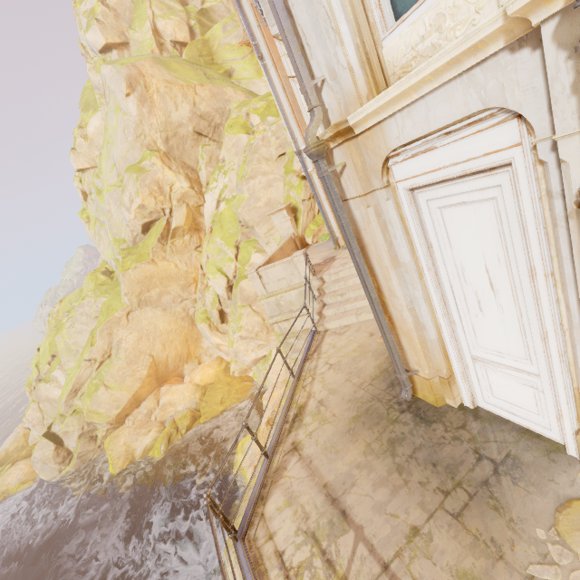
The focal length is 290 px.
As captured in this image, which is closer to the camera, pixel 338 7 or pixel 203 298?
pixel 338 7

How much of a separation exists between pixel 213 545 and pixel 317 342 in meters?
12.7

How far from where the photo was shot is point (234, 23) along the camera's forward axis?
926 inches

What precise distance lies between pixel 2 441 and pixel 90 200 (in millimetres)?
37721

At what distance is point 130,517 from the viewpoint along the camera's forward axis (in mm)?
17688

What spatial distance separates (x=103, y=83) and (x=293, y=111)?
17.6 m

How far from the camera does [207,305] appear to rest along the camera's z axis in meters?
22.6

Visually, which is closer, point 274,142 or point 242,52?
point 274,142

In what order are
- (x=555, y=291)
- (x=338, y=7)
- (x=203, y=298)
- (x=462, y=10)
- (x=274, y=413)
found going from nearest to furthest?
1. (x=462, y=10)
2. (x=555, y=291)
3. (x=338, y=7)
4. (x=274, y=413)
5. (x=203, y=298)

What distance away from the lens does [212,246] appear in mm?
20469

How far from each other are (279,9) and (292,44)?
377 mm

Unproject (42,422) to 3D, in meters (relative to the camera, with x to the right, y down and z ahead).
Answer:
(-21.37, 11.45, 25.00)

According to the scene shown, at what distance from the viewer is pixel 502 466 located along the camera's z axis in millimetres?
3809

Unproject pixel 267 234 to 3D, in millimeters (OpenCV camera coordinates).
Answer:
(-1382, -3468, 18047)

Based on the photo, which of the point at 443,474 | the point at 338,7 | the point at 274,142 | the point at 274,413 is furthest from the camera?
the point at 274,142

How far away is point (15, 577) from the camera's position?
1731cm

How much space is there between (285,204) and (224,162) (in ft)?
24.4

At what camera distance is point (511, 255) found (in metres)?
3.08

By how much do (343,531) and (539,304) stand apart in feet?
12.3

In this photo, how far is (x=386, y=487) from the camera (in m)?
4.19

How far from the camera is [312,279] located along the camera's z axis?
35.1 ft

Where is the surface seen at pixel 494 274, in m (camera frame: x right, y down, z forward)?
(2.38, -0.18, 3.37)

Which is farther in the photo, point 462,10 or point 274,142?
point 274,142
